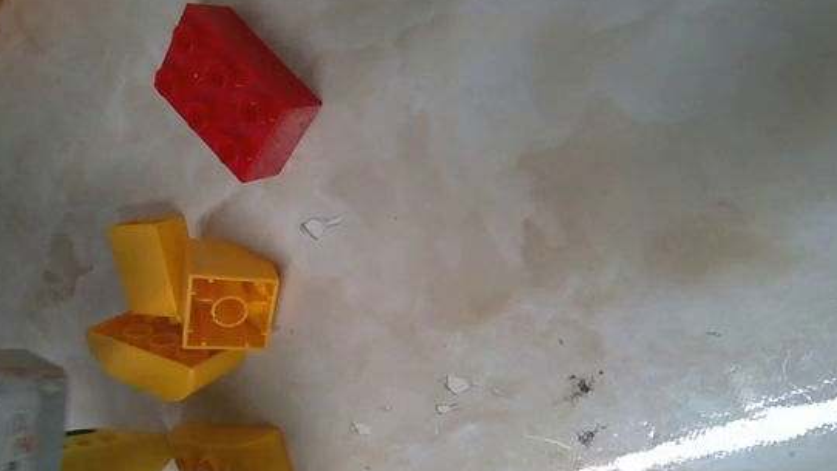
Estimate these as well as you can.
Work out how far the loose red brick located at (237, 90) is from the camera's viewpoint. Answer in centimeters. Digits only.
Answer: 18.6
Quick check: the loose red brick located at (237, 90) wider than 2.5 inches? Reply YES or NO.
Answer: NO
